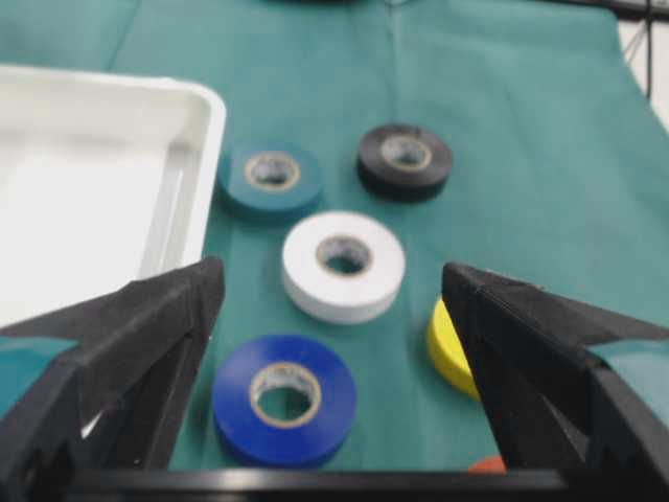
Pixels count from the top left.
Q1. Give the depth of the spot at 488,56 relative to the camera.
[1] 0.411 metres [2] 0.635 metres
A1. 2

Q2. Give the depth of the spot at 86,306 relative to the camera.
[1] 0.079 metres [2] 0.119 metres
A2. 2

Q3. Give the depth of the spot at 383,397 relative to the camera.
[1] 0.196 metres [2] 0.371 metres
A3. 2

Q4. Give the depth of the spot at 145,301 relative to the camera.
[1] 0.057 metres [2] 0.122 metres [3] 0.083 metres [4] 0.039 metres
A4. 2

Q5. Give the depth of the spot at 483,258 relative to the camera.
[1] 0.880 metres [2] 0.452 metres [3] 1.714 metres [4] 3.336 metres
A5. 2

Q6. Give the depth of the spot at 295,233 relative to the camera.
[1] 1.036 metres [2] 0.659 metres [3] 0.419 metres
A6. 3

